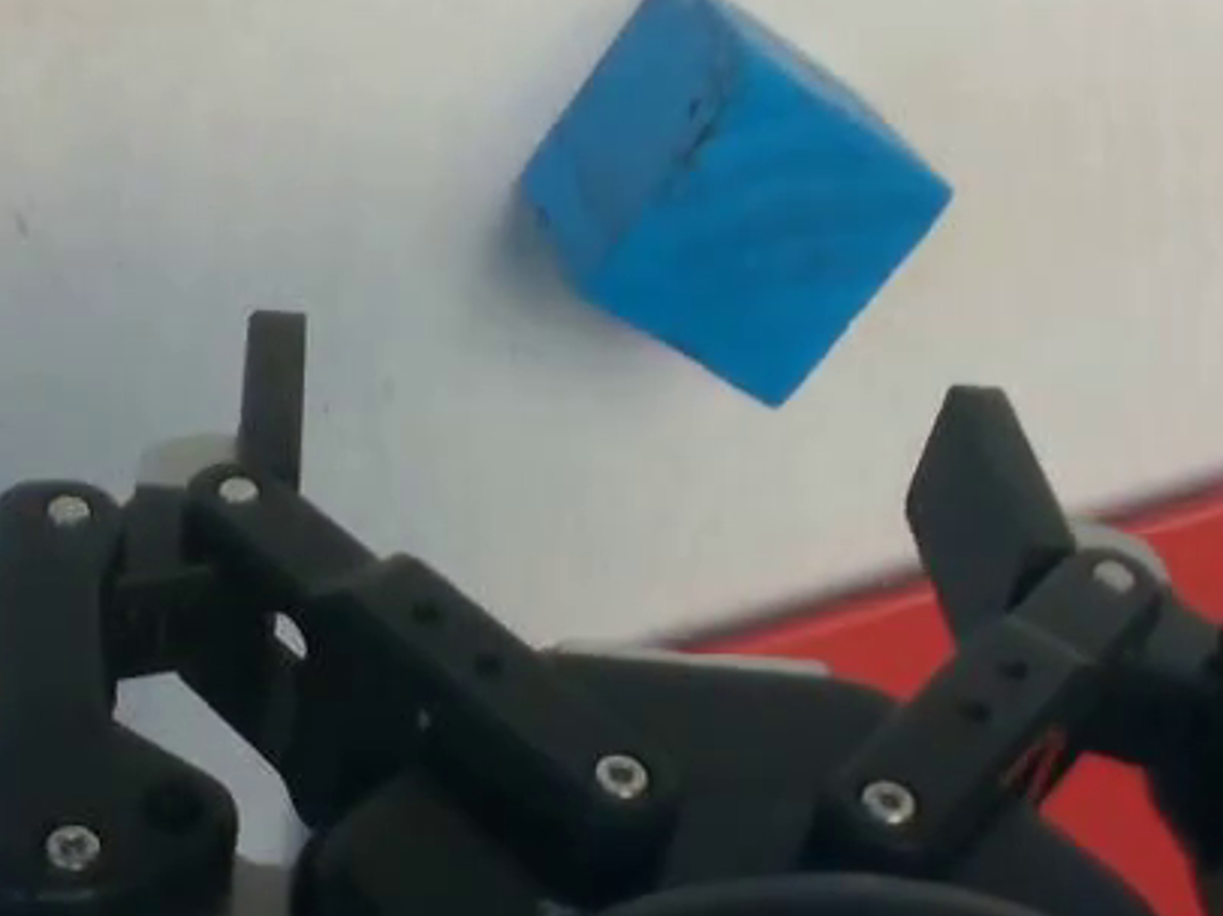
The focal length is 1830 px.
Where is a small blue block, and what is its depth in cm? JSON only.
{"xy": [718, 191], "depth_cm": 31.3}
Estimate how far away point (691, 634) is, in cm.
43.4
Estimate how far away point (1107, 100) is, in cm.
37.0
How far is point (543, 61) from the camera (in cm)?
34.9
